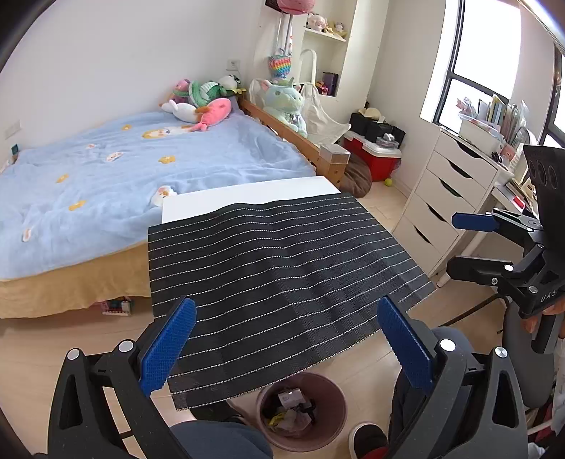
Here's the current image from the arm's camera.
Input: Tell me how far into the scene point 462,149 sits, measured from the camera.
[a] 107.5 cm
[b] 173.5 cm
[c] 41.3 cm
[d] 66.6 cm
Output: [d]
Input: Judging by depth only, is point 249,144 nearer to the viewer than point 355,85?
[a] Yes
[b] No
Output: [a]
Input: What's the range from the camera to point 128,90?
[a] 200.2 cm
[b] 95.4 cm
Output: [b]
Input: Is point 394,228 at a shallower depth than point 204,173?
[a] Yes
[b] No
Output: [b]
Input: How far into the scene is point 422,130, counting from the camera?
[a] 131.6 cm
[b] 186.4 cm
Output: [a]
